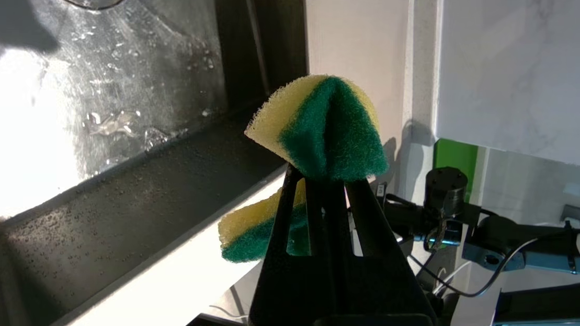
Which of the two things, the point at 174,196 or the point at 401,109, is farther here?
the point at 401,109

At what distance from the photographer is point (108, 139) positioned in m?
0.479

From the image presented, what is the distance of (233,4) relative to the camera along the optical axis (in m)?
0.571

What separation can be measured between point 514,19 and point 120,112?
58.4cm

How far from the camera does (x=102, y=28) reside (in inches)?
17.51

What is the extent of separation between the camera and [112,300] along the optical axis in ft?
1.040

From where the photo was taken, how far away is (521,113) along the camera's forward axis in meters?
0.544

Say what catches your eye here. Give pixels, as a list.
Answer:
- folded yellow-green sponge [330,130]

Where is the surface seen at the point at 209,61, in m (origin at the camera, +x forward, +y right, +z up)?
(0.567, -0.132, 0.168)

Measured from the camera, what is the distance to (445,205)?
1.669 ft

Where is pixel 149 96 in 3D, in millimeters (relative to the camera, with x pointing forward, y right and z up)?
(508, -209, 98)

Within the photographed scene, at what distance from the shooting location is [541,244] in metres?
0.484

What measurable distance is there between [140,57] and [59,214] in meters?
0.238

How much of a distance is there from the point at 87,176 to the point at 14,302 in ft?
0.617

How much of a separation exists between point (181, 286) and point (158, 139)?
24.9 centimetres

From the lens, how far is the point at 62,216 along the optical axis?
42.9 cm

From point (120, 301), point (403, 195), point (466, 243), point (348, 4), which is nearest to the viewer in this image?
point (120, 301)
